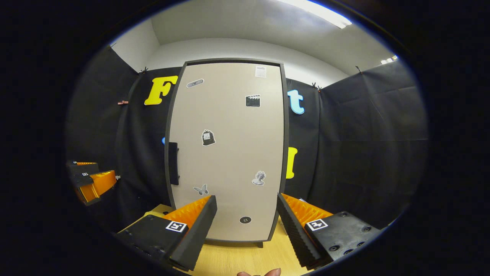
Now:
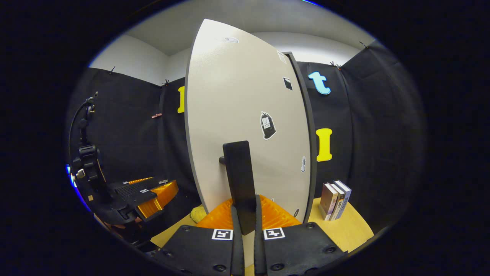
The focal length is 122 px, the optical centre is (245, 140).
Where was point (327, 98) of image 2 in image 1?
[299, 117]
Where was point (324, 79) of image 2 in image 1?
[300, 98]
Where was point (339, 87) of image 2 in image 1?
[314, 108]
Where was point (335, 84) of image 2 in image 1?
[310, 105]
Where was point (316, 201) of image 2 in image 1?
hidden
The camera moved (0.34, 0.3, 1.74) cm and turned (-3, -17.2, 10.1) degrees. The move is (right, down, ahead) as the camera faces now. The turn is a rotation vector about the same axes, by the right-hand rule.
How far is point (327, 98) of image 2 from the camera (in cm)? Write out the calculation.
In image 1: (299, 117)
Lens distortion: too large to triangulate
Depth by eye ≈ 82.7 cm
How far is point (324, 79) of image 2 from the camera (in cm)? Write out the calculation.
In image 1: (300, 98)
Lens distortion: too large to triangulate
Depth by eye ≈ 81.5 cm
